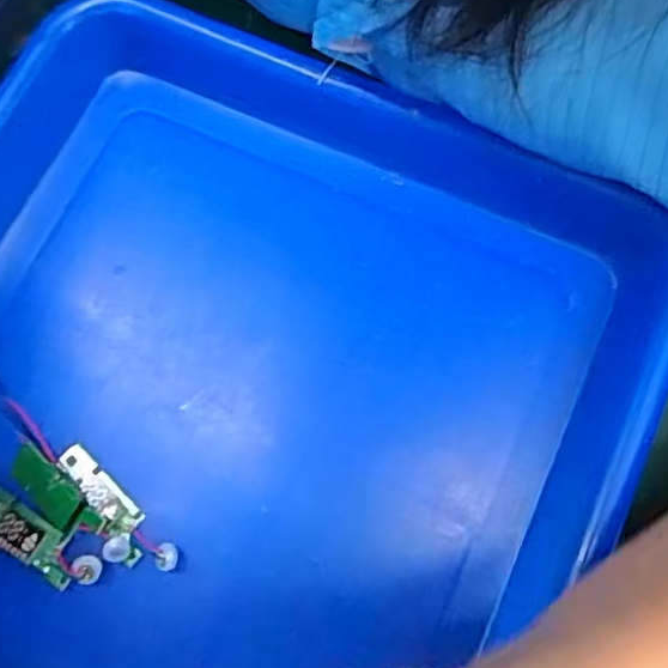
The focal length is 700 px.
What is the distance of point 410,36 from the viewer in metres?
0.20

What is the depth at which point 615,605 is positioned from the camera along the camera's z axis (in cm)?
15.9

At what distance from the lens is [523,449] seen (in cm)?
23.5

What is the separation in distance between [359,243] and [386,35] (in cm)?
7.7

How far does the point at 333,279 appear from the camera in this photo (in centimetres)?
25.4

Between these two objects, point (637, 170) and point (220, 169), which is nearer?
point (637, 170)

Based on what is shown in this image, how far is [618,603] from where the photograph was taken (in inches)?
6.25

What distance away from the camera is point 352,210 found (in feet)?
0.84

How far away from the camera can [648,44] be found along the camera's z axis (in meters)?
0.17

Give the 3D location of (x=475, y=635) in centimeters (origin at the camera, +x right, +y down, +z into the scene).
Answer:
(4.2, 8.9, 21.6)

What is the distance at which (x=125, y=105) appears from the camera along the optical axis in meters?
0.27

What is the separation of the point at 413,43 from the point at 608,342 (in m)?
0.12

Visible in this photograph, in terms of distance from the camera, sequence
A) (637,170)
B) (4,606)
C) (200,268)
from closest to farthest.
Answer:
(637,170) < (4,606) < (200,268)

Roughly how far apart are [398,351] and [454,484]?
1.93 inches

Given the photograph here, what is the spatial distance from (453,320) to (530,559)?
3.22 inches

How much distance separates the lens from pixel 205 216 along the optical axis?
0.26m

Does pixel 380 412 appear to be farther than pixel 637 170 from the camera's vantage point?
Yes

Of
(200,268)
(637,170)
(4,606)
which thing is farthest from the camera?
(200,268)

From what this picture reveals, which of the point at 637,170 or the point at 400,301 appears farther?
the point at 400,301

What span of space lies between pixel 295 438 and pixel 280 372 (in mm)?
23

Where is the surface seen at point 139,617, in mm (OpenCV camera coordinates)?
(-59, 86, 221)

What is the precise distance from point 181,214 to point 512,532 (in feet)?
0.52

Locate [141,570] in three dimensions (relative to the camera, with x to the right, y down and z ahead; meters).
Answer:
(-0.061, 0.074, 0.226)
